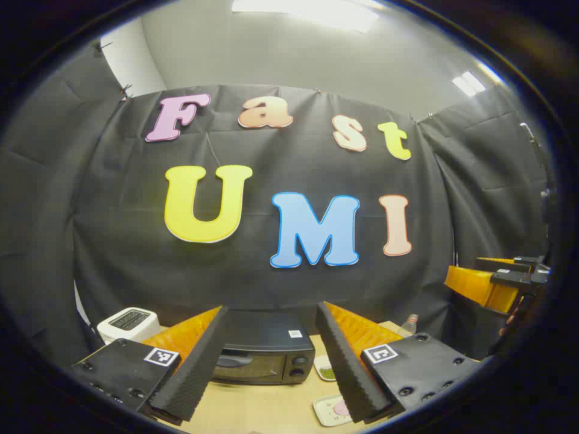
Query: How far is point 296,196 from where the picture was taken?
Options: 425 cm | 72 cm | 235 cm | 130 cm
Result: 72 cm
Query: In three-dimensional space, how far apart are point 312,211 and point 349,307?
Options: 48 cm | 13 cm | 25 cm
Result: 48 cm
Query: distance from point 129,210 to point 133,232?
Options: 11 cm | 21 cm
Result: 11 cm
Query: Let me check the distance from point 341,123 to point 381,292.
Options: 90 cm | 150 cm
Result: 90 cm
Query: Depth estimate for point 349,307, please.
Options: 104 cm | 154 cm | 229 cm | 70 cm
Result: 70 cm
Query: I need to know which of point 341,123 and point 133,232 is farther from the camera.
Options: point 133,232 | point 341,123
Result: point 341,123
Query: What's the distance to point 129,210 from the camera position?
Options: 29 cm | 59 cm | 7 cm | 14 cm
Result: 59 cm
